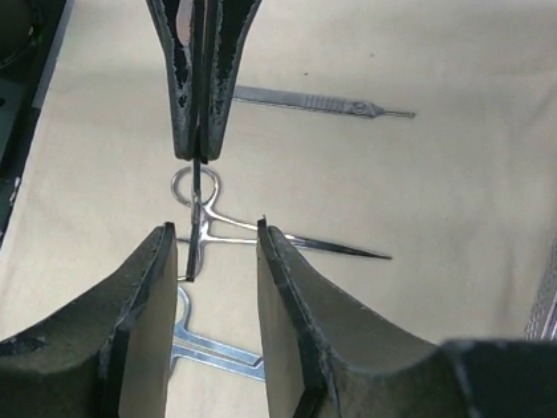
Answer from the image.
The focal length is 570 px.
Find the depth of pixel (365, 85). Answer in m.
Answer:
0.33 meters
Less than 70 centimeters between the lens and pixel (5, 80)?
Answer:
Yes
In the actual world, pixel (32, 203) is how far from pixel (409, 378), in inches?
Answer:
13 inches
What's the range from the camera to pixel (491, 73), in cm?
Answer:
32 centimeters
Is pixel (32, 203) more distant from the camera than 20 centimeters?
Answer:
Yes
